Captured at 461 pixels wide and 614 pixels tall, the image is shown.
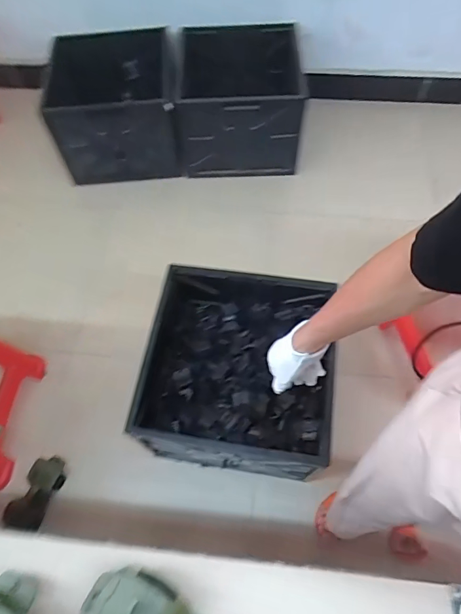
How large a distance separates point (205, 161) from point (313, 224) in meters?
0.443

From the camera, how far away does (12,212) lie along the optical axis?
4.930ft

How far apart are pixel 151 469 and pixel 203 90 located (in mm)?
1352

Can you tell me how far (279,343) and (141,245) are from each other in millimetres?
1025

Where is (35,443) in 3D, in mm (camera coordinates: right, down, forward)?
(-539, 377, 1169)

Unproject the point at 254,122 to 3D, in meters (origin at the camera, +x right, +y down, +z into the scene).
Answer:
(0.078, -0.600, 1.375)

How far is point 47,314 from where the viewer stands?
4.605 feet

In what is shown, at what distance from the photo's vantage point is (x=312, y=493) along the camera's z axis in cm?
113.8

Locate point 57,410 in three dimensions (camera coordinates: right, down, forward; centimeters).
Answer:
(-50.0, 30.0, 122.4)

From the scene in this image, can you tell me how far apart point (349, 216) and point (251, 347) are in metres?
0.662

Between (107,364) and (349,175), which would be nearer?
(107,364)

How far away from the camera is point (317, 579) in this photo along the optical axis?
0.438 metres

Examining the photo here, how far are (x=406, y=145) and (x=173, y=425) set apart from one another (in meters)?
1.258

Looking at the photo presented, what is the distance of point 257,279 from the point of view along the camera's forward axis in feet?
3.395

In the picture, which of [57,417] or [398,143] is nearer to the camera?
[57,417]

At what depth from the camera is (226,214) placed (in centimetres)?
149.1

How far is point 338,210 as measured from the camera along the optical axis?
1.447 metres

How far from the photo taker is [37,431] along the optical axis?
1181mm

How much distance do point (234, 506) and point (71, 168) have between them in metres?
1.238

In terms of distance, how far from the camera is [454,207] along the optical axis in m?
0.297

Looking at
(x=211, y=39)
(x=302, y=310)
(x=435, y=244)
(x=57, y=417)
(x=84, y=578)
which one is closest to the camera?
(x=435, y=244)

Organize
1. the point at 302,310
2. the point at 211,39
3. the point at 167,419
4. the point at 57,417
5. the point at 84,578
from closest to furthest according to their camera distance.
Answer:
the point at 84,578, the point at 167,419, the point at 302,310, the point at 57,417, the point at 211,39

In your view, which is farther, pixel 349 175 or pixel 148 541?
pixel 349 175
